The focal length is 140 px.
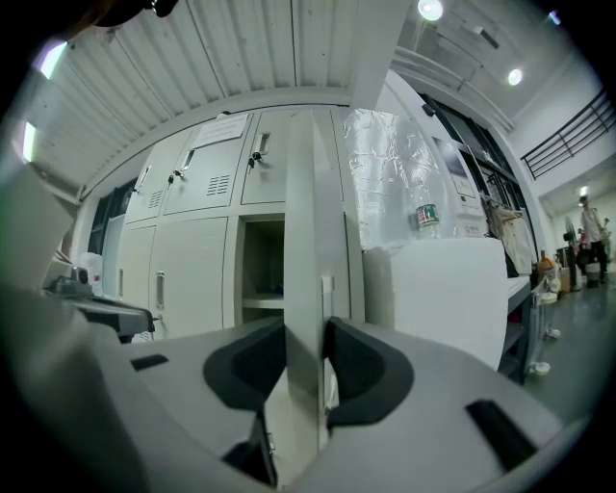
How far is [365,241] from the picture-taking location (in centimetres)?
37.1

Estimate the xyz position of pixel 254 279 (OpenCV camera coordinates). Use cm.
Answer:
(-16.5, 9.5, 41.0)

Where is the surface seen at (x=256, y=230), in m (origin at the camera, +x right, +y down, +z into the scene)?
(-0.164, -0.051, 0.427)

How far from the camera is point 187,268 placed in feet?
1.022

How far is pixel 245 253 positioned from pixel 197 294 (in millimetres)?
161

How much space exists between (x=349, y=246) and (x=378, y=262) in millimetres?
72

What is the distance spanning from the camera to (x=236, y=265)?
1.046 feet

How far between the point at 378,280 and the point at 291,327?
0.253 m

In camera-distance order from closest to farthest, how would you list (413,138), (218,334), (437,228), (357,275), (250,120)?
(218,334)
(357,275)
(437,228)
(250,120)
(413,138)

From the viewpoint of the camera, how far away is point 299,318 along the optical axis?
93mm

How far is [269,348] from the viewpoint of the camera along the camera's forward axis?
7.6 centimetres

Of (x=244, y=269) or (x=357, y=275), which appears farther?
(x=244, y=269)

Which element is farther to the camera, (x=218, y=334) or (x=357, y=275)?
(x=357, y=275)

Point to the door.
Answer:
[302, 241]

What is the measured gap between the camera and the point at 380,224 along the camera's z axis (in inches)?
15.41

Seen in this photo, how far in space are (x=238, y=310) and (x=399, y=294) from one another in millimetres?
352

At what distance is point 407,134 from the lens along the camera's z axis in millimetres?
489

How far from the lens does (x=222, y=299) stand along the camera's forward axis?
29.8cm
